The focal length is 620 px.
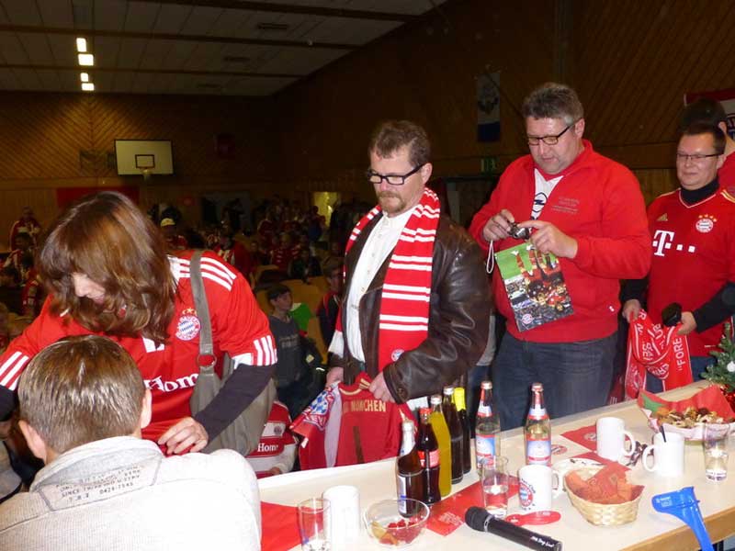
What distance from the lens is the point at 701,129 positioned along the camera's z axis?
9.09 feet

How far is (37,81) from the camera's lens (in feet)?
49.9

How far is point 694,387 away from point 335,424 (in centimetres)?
138

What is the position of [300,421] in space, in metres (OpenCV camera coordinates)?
(-0.24, 0.54, 2.26)

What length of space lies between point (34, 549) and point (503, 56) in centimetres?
905

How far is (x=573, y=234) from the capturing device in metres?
2.40

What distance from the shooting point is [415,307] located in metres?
2.17

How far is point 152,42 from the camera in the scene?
11.7 metres

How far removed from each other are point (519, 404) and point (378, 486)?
103 cm

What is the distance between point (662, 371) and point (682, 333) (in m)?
0.18

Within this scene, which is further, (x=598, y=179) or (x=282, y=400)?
(x=282, y=400)

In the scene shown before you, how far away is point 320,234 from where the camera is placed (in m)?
13.1

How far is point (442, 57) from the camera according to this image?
409 inches

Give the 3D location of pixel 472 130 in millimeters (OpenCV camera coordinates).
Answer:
(1679, -2310, 9828)

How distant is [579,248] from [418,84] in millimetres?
9638

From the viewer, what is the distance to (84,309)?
1.69 metres

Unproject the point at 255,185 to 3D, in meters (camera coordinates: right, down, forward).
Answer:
(-3.49, -2.80, 19.25)

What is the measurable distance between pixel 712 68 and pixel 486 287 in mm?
5296

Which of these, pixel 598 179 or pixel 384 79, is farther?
pixel 384 79

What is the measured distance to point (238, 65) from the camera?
561 inches

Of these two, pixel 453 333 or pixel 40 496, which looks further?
pixel 453 333

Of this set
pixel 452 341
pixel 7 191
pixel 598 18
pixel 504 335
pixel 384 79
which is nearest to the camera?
pixel 452 341

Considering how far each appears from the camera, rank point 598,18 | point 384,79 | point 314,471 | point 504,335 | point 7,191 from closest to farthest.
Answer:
point 314,471
point 504,335
point 598,18
point 384,79
point 7,191
